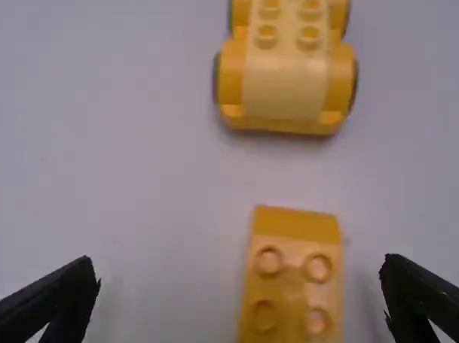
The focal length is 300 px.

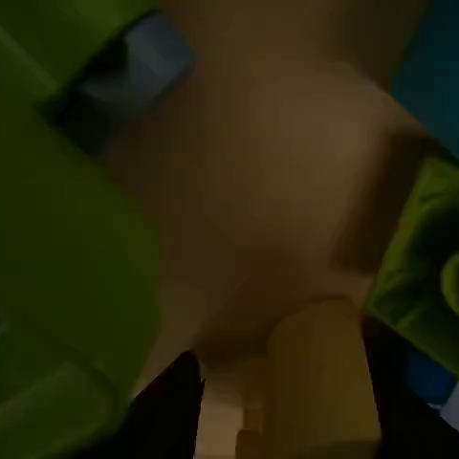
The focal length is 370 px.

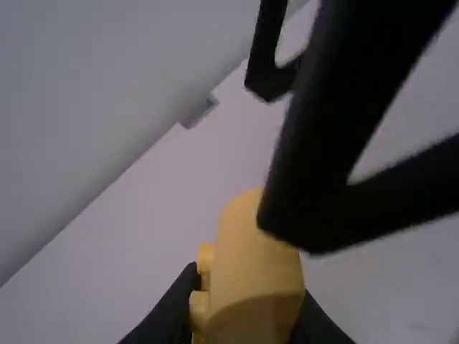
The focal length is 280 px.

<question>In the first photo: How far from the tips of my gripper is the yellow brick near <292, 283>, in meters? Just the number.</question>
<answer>0.017</answer>
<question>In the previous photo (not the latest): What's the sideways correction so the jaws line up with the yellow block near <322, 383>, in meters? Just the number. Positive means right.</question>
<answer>0.008</answer>
